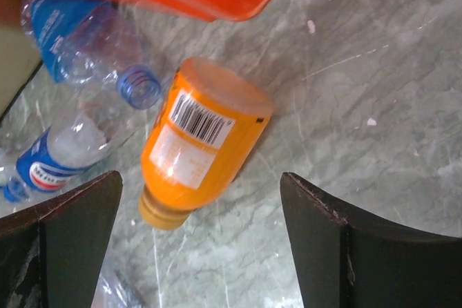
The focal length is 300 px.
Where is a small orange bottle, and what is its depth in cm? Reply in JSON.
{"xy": [216, 112], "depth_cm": 15.6}
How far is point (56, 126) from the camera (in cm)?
25.4
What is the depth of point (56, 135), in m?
0.25
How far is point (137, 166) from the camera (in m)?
0.28
